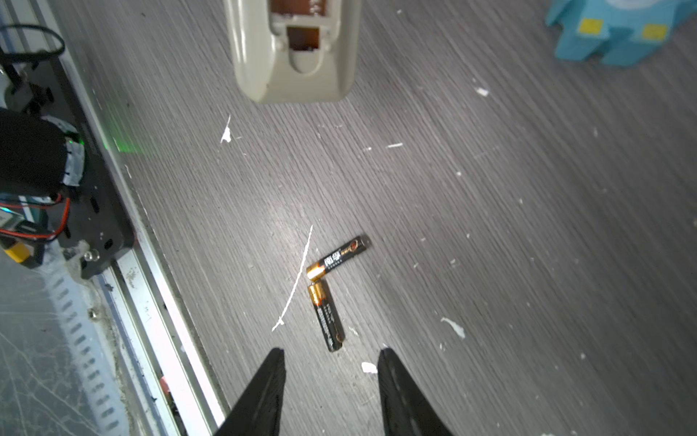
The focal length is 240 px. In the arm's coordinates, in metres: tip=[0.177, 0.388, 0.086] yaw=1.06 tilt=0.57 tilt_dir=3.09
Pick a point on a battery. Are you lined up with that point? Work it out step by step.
Battery: at (354, 247)
Spot straight below the gripper: (360, 303)
Error right in the picture ~ -0.002 m
Error up in the picture ~ 0.037 m
Picture right, in the arm's axes = (cos(yaw), sin(yaw)) = (cos(1.06), sin(1.06)) = (0.489, 0.872)
Picture up, in the arm's axes = (-sin(yaw), cos(yaw)) = (-0.872, 0.489)
Move = error right * picture right + error up * picture up = -0.002 * (0.489, 0.872) + 0.037 * (-0.872, 0.489) = (-0.033, 0.016) m
Target = tip + move = (0.177, 0.388) + (-0.033, 0.016) = (0.144, 0.404) m
Length of the move = sqrt((-0.033)**2 + 0.016**2) = 0.037 m
Lined up (within 0.02 m)? 0.037 >= 0.02, so no
